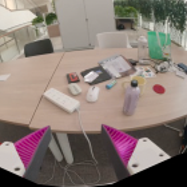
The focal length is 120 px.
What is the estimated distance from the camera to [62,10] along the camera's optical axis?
2420 mm

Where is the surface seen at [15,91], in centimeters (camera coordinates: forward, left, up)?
(73.7, 58.1, 0.3)

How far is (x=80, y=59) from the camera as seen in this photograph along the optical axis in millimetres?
1087

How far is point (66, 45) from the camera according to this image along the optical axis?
3107mm

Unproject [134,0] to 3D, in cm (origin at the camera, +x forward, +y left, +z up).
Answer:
(346.9, -192.9, 375.1)

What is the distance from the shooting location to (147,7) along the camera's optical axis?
298.6 centimetres

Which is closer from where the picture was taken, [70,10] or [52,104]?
[52,104]

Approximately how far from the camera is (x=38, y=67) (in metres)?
1.026

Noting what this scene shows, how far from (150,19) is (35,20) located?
390.5cm

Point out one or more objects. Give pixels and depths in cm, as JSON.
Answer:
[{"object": "dark chair", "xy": [39, 48], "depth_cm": 153.9}, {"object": "small bottle", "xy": [131, 98], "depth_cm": 46.9}, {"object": "large rounded wooden table", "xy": [19, 87], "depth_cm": 77.5}, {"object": "white cabinet", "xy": [86, 20], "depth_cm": 267.2}]

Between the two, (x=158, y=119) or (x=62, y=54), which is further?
(x=62, y=54)

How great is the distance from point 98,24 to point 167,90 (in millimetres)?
2799

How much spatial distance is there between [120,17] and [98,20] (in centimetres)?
64.7

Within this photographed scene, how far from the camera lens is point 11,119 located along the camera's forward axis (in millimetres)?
527

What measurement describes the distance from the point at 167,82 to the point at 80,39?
2.838 meters

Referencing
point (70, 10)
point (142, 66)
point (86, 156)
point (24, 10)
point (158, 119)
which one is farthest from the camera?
point (24, 10)

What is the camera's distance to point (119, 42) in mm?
1297

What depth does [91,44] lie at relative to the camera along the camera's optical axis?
3.120m
